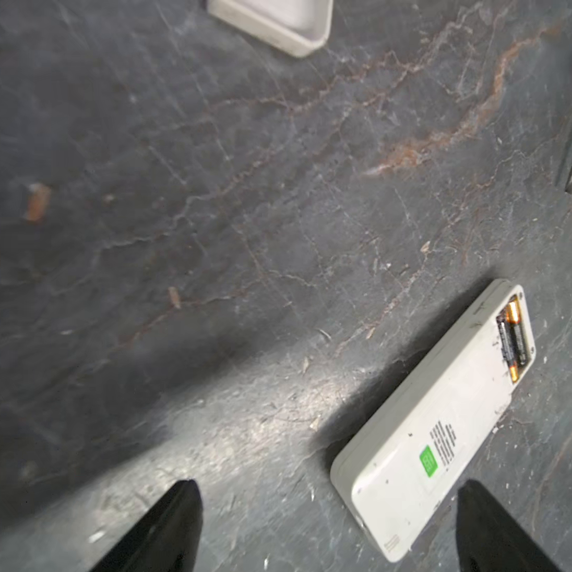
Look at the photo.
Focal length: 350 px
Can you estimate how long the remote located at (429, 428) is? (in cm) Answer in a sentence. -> It's 13.6 cm long.
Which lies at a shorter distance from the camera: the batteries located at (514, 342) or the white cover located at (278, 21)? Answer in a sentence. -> The white cover is in front.
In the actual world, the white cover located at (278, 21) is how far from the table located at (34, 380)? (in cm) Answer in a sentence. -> I get 11.8 cm.
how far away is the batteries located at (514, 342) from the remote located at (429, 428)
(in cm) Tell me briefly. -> About 7.5 cm, straight-line.
